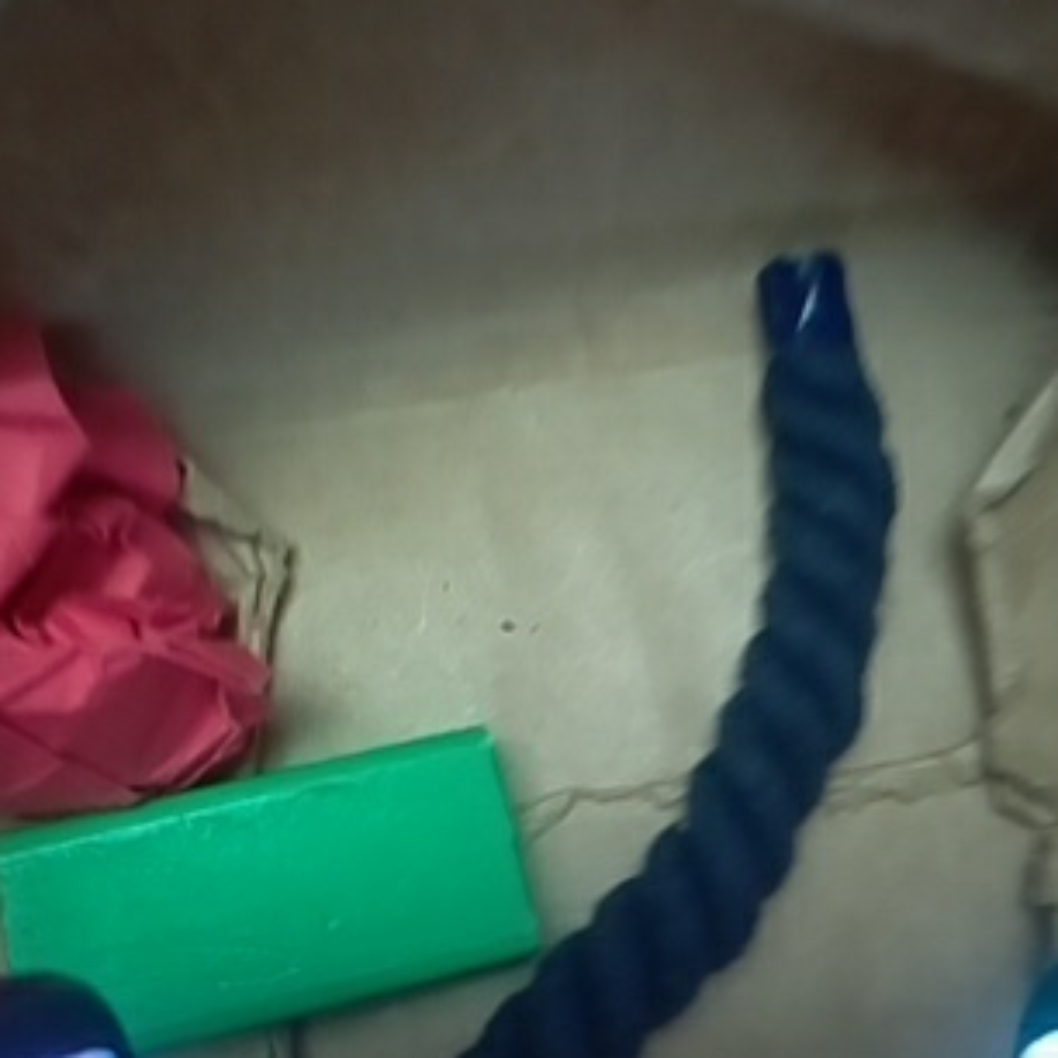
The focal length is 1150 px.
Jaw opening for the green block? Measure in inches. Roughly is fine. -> Around 1 inch
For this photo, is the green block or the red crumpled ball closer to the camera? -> The red crumpled ball
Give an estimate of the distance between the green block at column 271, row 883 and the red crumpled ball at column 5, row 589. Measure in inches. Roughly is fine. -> Around 2 inches
